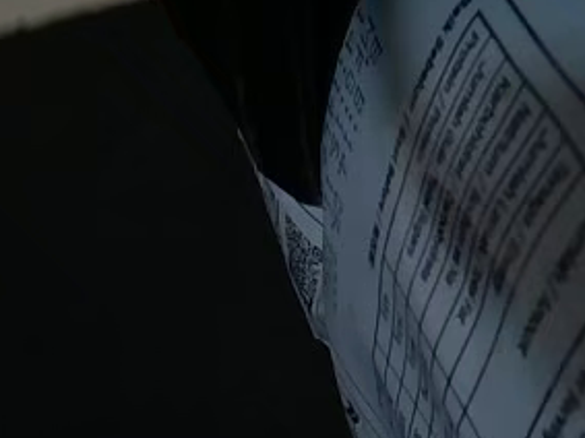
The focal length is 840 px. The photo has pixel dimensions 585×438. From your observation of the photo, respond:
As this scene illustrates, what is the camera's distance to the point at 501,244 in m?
0.068

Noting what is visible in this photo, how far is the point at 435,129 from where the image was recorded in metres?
0.073

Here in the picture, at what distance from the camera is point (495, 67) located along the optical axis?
0.067m

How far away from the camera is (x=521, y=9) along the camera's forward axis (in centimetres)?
6.5

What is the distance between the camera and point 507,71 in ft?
0.216

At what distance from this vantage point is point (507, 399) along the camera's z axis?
2.81 inches

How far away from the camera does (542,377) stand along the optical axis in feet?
0.223

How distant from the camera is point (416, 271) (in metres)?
0.080
